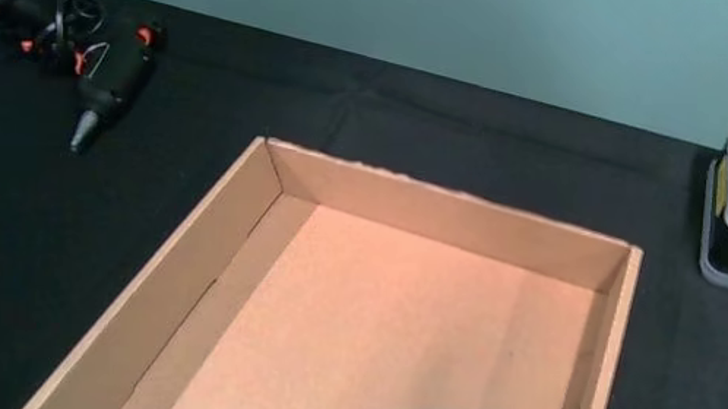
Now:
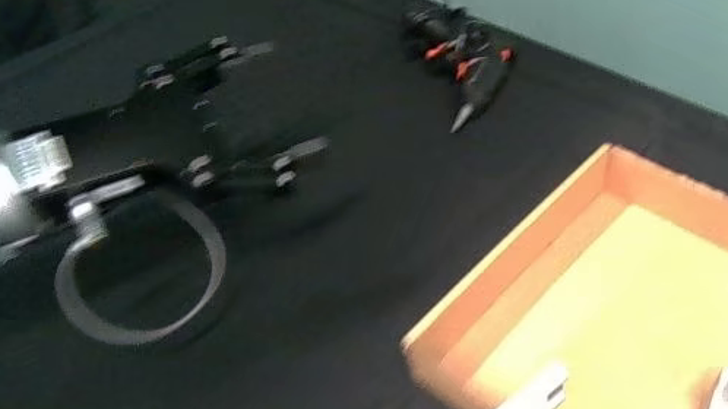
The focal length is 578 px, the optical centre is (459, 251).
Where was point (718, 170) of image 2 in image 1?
[421, 139]
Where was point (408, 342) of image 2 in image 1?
out of view
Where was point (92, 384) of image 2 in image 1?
out of view
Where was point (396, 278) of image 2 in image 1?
out of view
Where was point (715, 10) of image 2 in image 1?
out of view
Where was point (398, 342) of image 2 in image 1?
out of view
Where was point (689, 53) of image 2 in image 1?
[411, 5]
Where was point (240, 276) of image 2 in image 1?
out of view
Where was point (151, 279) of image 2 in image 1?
out of view
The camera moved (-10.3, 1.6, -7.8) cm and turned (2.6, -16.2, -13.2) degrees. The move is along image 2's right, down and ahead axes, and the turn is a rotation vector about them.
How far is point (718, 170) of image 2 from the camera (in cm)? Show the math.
Match in image 1: (421, 139)
Lens distortion: small
Without the rotation = (421, 139) rotated by (-2.6, 16.2, 13.2) degrees = (609, 177)
Parallax in x = 609 - 718 = -109 px
Pixels from centre = 609 - 459 = 150 px
Depth = (focal length · move right - pixels from centre · move ahead) / parallax = (578 · (-10.3) - 150 · (-7.8)) / (-109) = (-5953.4 - (-1170)) / (-109) = -4783.4 / (-109) = 43.9 cm
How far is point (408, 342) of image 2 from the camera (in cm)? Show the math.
Match in image 1: out of view, so can't triangulate
Estimated depth ≈ 30.6 cm
